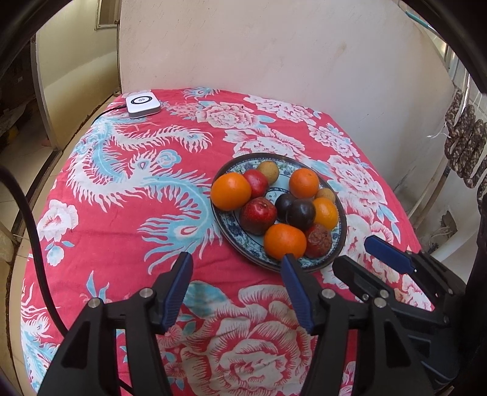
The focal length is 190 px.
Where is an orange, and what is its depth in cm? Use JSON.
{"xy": [283, 239], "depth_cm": 13.3}
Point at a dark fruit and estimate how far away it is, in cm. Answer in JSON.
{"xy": [301, 212], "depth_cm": 14.5}
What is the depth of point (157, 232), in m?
0.152
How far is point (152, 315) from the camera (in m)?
0.063
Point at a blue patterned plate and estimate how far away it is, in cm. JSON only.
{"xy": [247, 244], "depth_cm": 15.5}
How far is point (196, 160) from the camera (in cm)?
21.6
